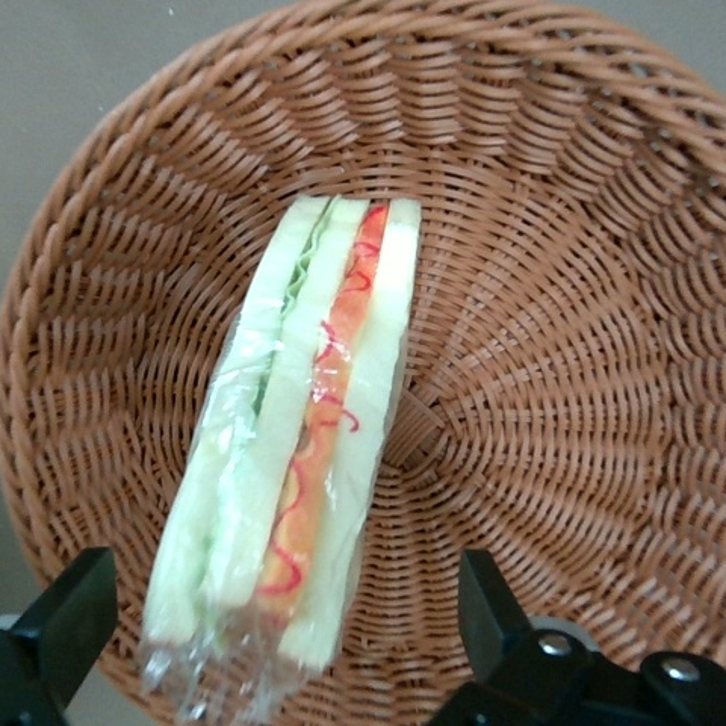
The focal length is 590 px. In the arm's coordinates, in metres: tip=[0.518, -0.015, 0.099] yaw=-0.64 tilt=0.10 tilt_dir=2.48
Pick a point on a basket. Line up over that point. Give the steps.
Basket: pixel (601, 430)
Spot straight below the gripper: (291, 558)
Offset right in the image ~ 0.110 m
Offset up in the image ~ 0.016 m
Image right, in the arm's axes = (cos(yaw), sin(yaw)) = (cos(-0.64), sin(-0.64)) = (0.802, -0.597)
Image up, in the arm's axes = (-sin(yaw), cos(yaw)) = (0.597, 0.802)
Move = offset right * image right + offset up * image up = 0.110 * (0.802, -0.597) + 0.016 * (0.597, 0.802) = (0.098, -0.053) m
New position = tip + move = (0.518, -0.015) + (0.098, -0.053) = (0.616, -0.068) m
Length of the move = sqrt(0.098**2 + (-0.053)**2) = 0.111 m
Lined up already (within 0.02 m)? 0.111 >= 0.02, so no
